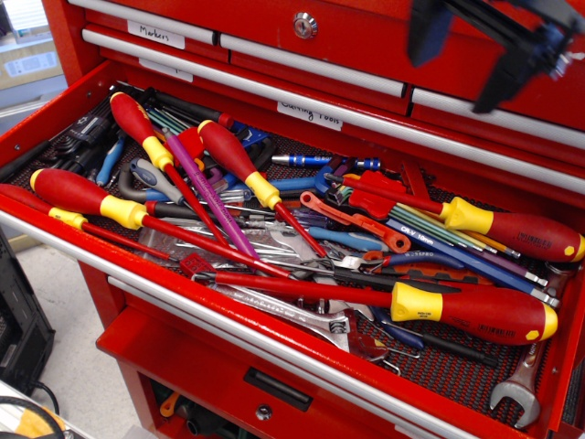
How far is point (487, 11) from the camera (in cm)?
29.0
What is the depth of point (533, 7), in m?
0.262
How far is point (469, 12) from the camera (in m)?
0.294
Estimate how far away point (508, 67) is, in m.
0.280
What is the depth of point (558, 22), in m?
0.258
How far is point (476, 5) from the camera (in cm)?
29.3
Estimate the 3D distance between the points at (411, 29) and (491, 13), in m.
0.045
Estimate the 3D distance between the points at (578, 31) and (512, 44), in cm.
3.0
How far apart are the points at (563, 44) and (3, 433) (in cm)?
32.2
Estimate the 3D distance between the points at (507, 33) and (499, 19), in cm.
1.0
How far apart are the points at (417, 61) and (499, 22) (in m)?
0.057
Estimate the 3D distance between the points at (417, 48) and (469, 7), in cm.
3.8
